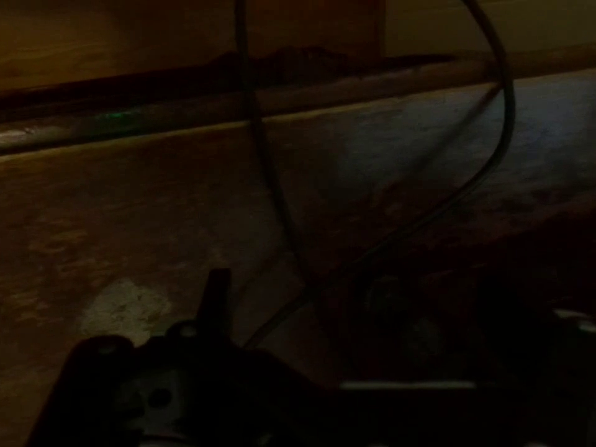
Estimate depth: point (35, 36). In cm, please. About 95.3 cm.
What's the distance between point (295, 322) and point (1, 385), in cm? About 15.9 cm.
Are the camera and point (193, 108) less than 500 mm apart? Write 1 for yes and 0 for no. 1
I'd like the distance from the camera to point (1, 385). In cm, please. About 22.9 cm.
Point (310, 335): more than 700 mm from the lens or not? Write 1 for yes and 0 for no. 0
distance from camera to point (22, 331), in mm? About 221 mm.
